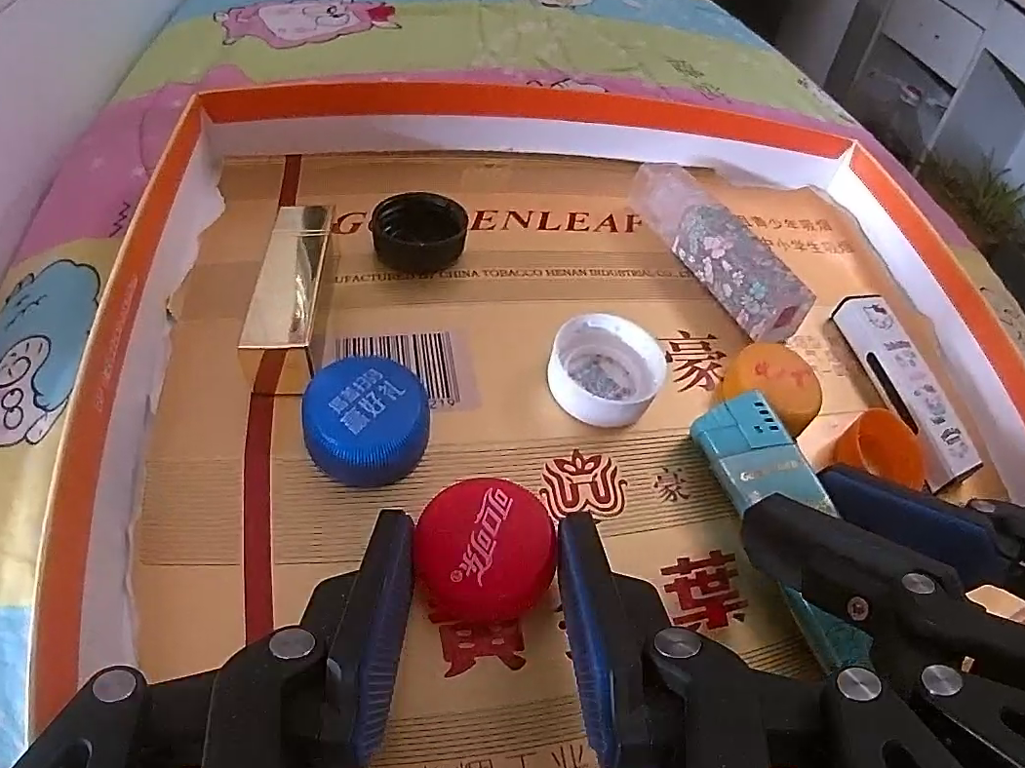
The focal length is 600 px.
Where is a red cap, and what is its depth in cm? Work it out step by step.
Location: (482, 538)
Opposite edges: (483, 478), (483, 622)
Size in pixels = 622 - 478 = 144 px
Physical size ≈ 3.0 cm
Depth = focal length × physical size / size in pixels = 600 × 3.0 / 144 = 12.5 cm
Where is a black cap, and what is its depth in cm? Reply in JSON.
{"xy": [416, 230], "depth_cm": 18.6}
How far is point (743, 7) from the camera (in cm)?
183.2
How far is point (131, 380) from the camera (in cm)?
13.4
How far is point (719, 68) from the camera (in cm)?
36.1
